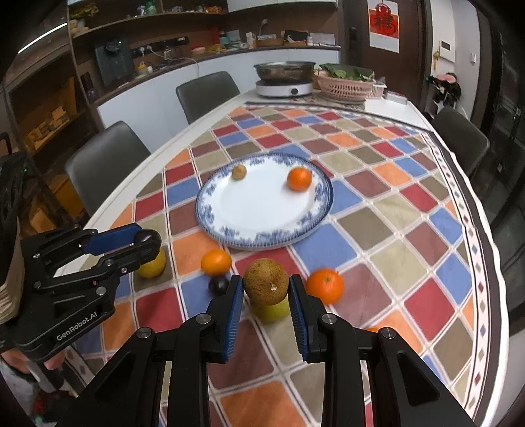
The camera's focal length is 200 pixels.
If this image were projected onto a thin translucent screen, which side of the orange @ (325, 285) would the small brown fruit @ (239, 171) seem to be on, left or right, to someone standing behind the screen?
right
In Hebrew reading order, which of the small brown fruit @ (239, 171) or the orange @ (325, 285) would be read first?
the orange
Does `assert z(the orange @ (325, 285)) >= z(the brown round fruit @ (265, 279))` pass, with z the distance along the camera's optical axis?
yes
Would the orange @ (325, 285) take up more of the picture if it were relocated to the small brown fruit @ (239, 171)'s position?
no
